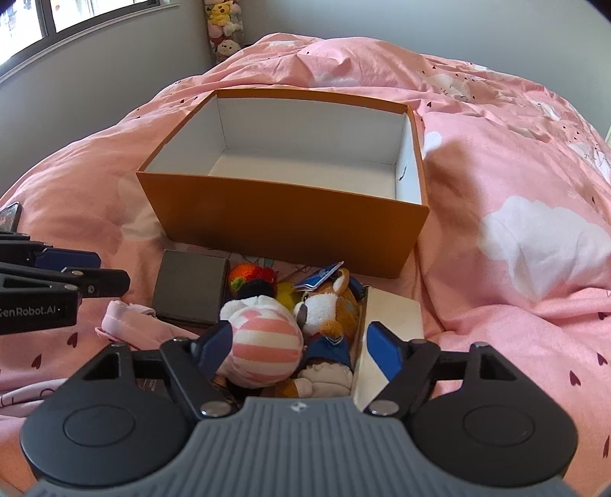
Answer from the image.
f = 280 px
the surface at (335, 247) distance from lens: 10.8 in
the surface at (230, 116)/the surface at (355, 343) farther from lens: the surface at (230, 116)
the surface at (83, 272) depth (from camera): 4.9 in
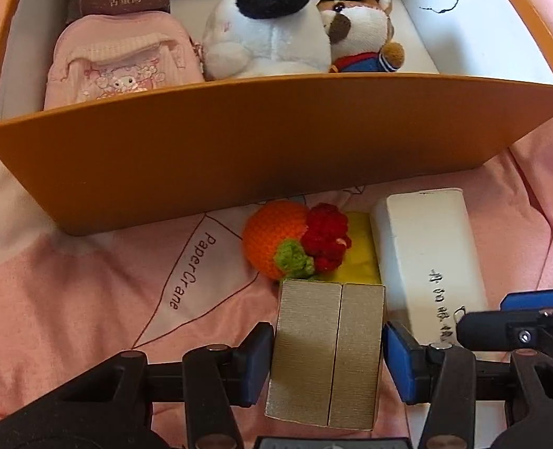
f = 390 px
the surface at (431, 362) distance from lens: 3.8 in
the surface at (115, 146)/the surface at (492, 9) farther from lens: the surface at (492, 9)
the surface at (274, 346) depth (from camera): 5.4 in
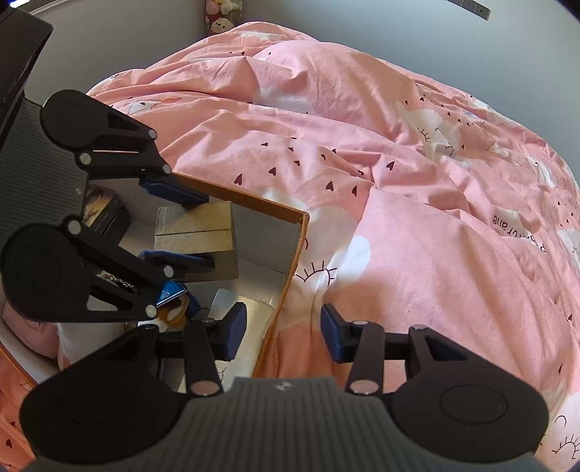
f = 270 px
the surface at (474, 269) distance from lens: 8.1 in
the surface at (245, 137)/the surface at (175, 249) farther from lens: the surface at (245, 137)
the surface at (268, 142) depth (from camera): 14.3 in
